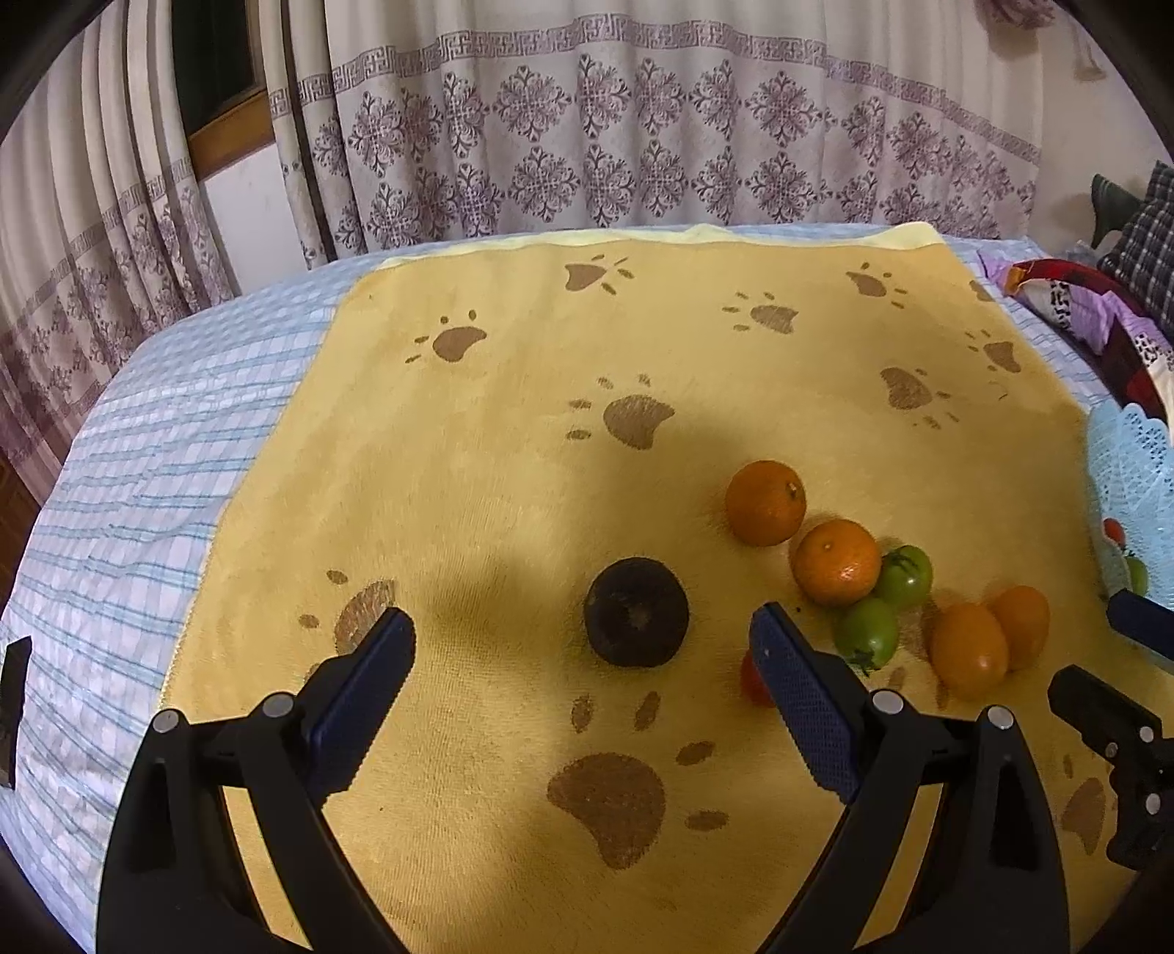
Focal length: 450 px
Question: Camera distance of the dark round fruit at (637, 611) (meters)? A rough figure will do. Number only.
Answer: 0.15

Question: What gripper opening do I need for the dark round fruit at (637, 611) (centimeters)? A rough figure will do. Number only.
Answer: 4

